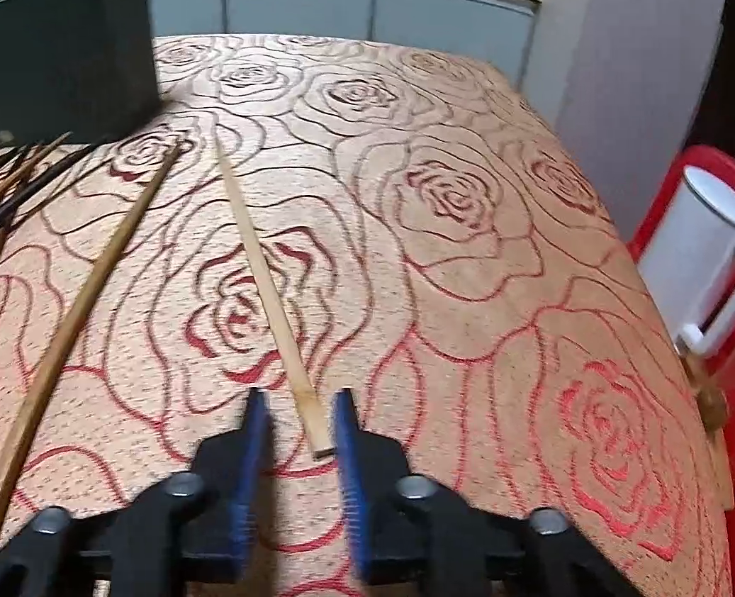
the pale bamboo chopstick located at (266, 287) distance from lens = 16.2 centimetres
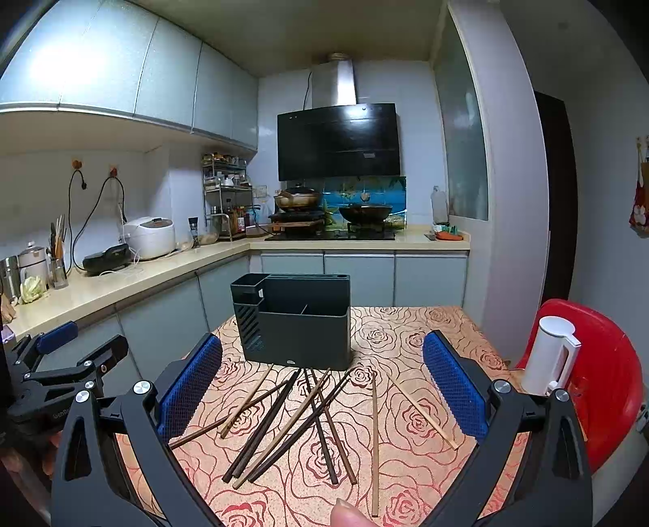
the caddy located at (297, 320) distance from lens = 41.2 centimetres
